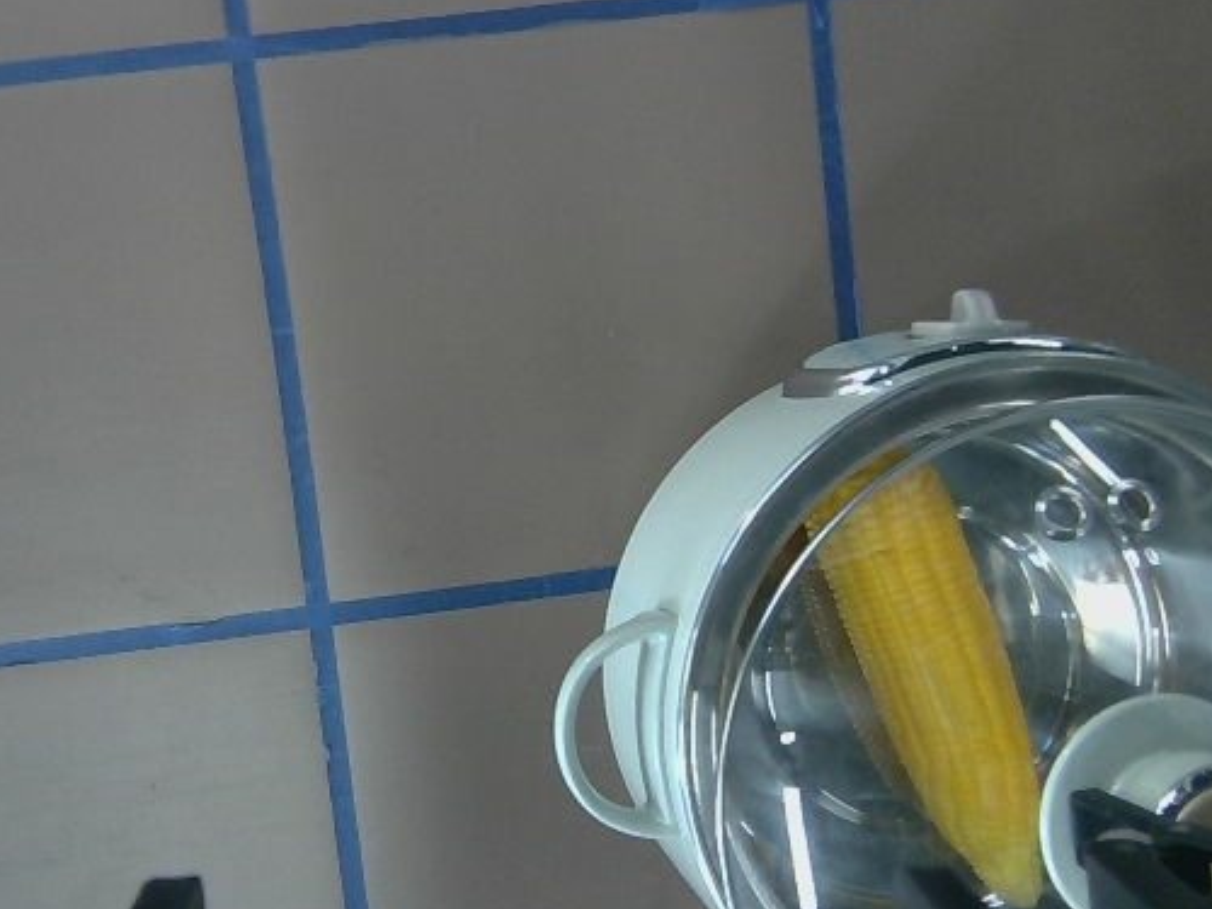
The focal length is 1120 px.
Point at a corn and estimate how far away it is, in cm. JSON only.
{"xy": [917, 614], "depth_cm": 39.3}
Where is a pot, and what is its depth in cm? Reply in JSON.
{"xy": [1072, 454], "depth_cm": 42.1}
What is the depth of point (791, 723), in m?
0.450
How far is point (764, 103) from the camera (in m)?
0.474
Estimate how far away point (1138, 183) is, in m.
0.483
